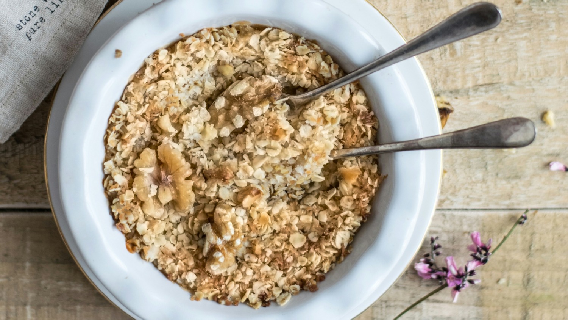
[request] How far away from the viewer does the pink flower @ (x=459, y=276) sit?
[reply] About 330 millimeters
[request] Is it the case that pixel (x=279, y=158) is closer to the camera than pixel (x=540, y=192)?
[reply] Yes
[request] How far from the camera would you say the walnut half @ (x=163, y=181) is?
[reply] About 276 millimeters
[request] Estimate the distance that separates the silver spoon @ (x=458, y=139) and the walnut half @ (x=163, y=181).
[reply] About 143 millimeters
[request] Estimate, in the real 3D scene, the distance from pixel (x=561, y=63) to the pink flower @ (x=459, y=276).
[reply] About 140 millimeters
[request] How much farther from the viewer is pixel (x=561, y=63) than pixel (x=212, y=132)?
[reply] About 48 millimeters
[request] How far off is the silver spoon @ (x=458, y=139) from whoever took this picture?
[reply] About 244 millimeters
